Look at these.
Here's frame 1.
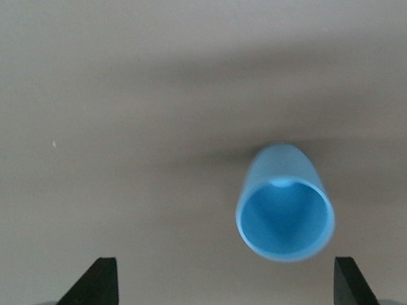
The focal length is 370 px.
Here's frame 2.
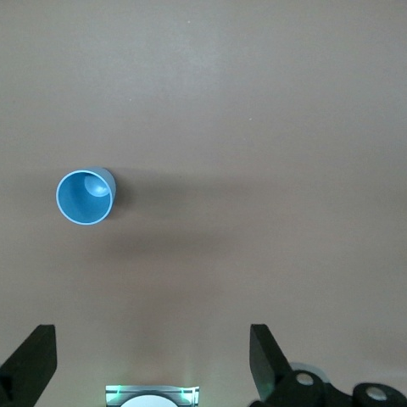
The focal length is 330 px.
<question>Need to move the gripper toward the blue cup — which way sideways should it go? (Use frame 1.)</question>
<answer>right</answer>
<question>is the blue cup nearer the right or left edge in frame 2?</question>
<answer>left</answer>
